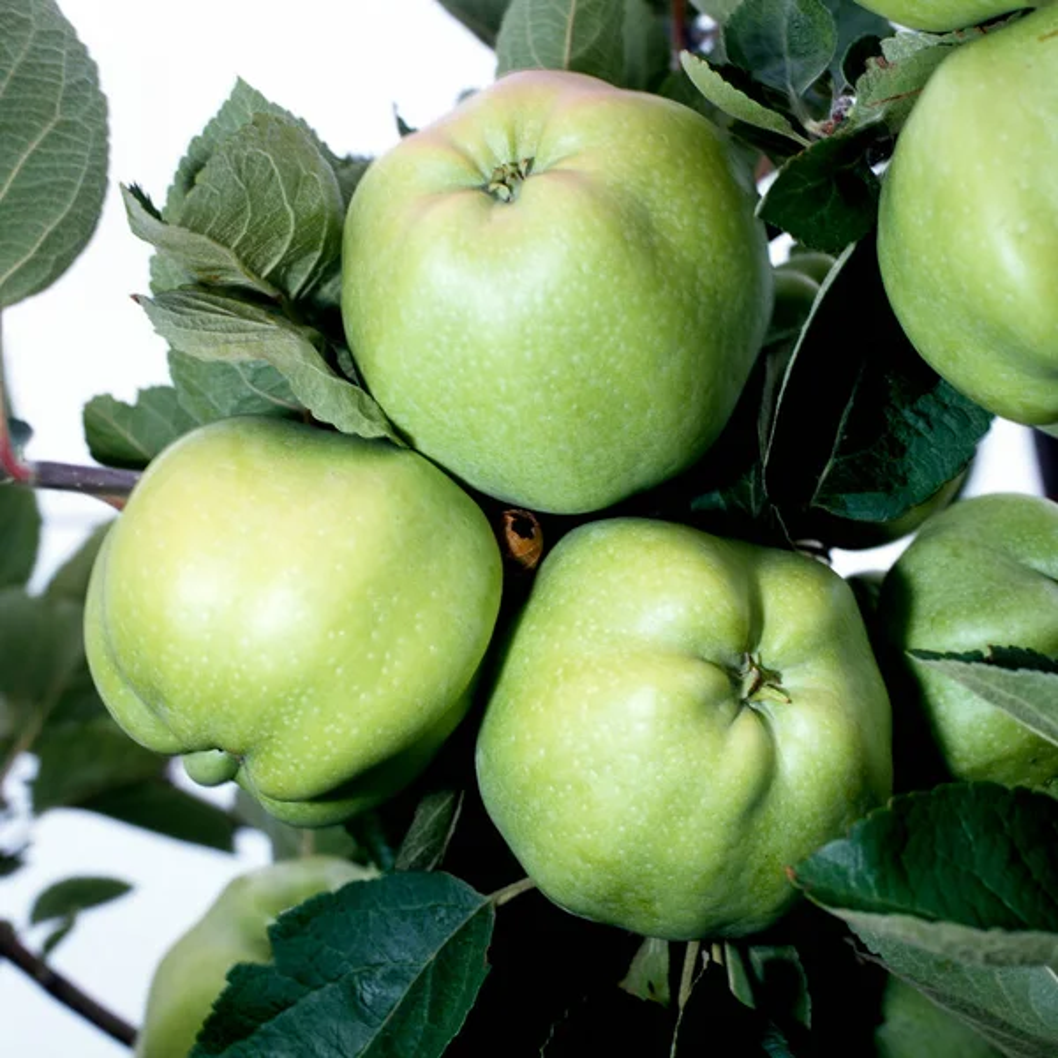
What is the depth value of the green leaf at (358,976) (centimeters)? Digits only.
38

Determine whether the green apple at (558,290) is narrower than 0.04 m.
No

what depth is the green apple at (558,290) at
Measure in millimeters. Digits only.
337

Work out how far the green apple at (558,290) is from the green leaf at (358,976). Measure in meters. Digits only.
0.14

